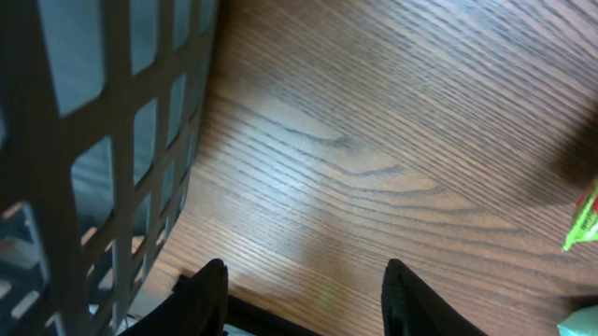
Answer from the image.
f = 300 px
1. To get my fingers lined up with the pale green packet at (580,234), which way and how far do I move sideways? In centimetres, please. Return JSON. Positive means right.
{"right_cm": 14.8}
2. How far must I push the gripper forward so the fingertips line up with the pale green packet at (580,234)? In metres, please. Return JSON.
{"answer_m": 0.056}
